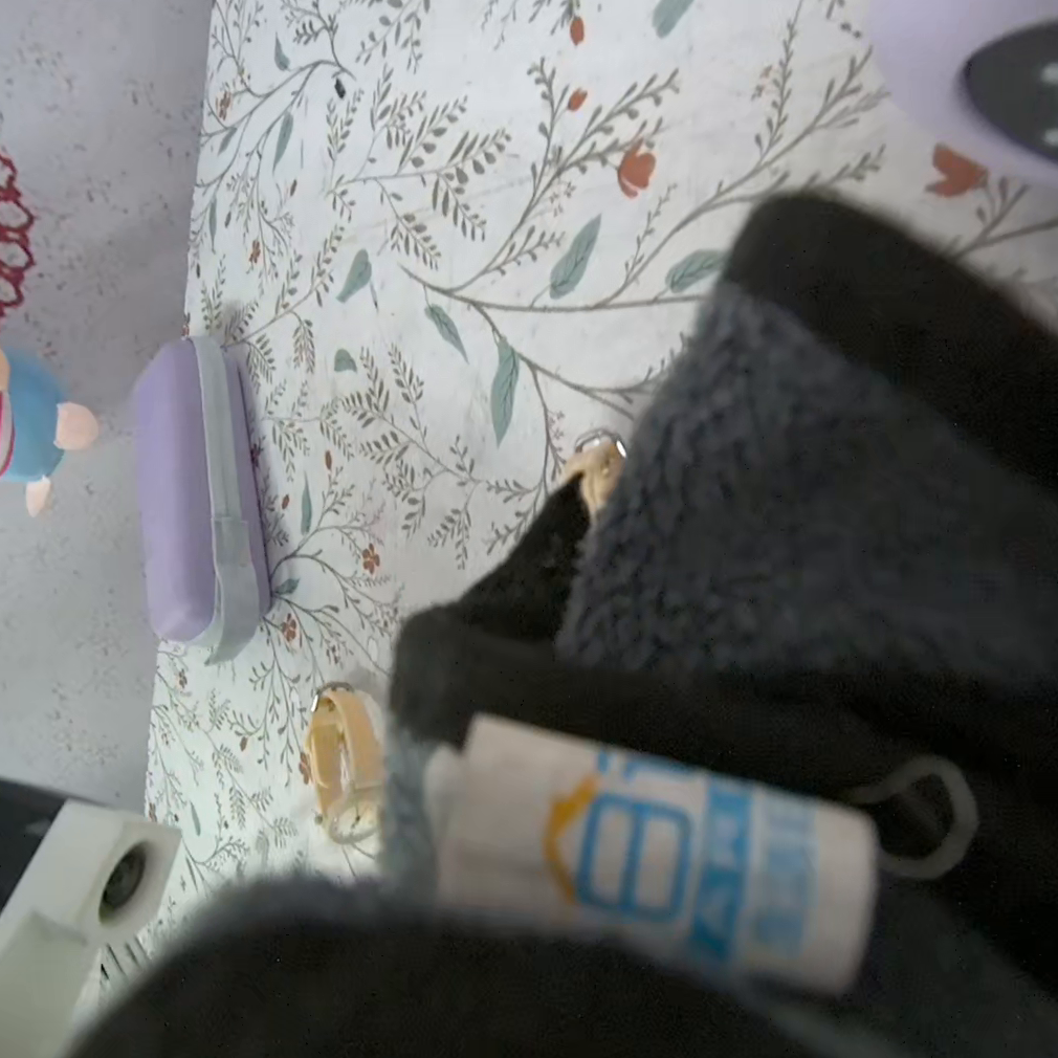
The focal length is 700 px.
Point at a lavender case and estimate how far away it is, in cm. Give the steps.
Pixel: (193, 399)
Endpoints: (188, 338), (214, 662)
Apparent span = sqrt((214 - 188)^2 + (662 - 338)^2) = 325 px
True span: about 18.2 cm
Distance from the camera = focal length * true span / apparent span = 700 * 18.2 / 325 = 39.2 cm
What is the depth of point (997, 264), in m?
0.17
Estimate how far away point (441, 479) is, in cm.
31.7
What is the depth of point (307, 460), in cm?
39.5
